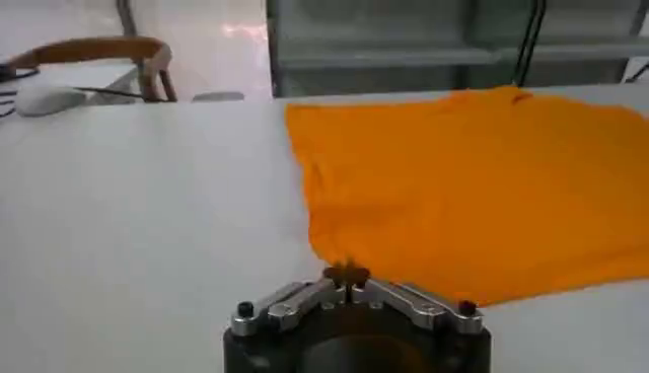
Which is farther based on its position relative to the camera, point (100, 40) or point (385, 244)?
point (100, 40)

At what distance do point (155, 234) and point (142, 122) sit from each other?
31.6 centimetres

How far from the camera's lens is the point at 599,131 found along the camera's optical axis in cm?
49.3

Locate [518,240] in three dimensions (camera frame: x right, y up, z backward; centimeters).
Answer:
(16.6, -4.3, -28.6)

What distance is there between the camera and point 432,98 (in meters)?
0.628

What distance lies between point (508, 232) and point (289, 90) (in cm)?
149.3

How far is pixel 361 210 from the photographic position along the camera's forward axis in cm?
32.1

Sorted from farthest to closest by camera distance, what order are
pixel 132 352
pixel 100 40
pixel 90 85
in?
pixel 100 40, pixel 90 85, pixel 132 352

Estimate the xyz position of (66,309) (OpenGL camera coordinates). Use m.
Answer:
(-0.181, -0.083, -0.231)

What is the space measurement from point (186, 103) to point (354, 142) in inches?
13.45

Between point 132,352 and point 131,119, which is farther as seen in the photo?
point 131,119

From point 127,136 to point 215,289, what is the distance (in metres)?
0.353

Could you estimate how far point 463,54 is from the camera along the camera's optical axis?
1339mm

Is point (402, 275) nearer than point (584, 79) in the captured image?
Yes

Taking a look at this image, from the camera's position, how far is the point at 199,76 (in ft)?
5.889

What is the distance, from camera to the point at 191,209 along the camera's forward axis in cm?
33.2

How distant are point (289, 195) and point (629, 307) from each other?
0.947ft

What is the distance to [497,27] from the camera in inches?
56.42

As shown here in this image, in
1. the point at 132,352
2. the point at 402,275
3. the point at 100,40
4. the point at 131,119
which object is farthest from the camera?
the point at 100,40

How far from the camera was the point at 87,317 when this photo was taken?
226mm

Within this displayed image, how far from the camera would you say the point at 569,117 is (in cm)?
54.4

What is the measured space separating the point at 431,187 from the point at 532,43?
1216 mm

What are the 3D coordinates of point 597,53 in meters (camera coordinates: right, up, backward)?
(1.135, 0.574, -1.385)
